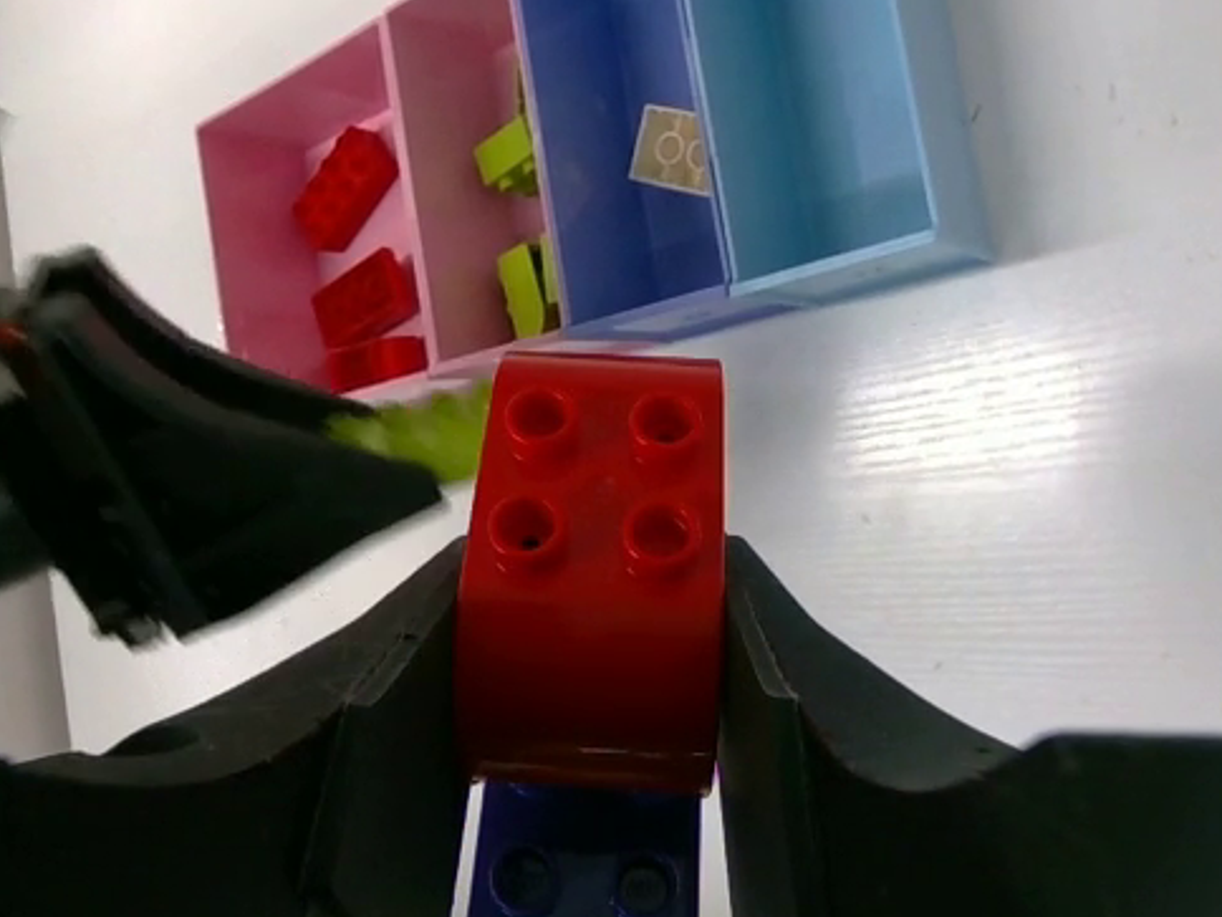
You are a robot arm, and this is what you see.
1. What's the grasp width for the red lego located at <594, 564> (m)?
0.031
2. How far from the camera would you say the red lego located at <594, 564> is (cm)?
11.8
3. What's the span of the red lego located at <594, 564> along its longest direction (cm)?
5.6
